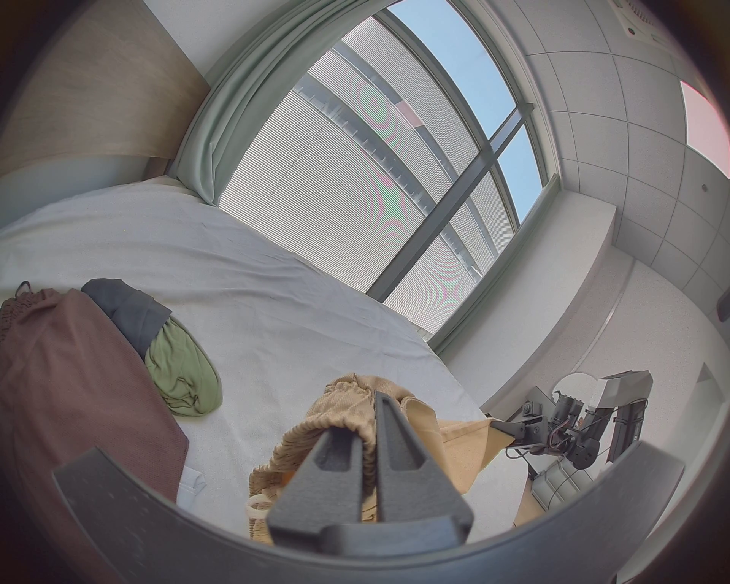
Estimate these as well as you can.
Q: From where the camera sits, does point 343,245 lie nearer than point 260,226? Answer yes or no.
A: No.
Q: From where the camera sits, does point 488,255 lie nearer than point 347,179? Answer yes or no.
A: No.
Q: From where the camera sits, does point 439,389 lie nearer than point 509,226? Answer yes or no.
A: Yes.
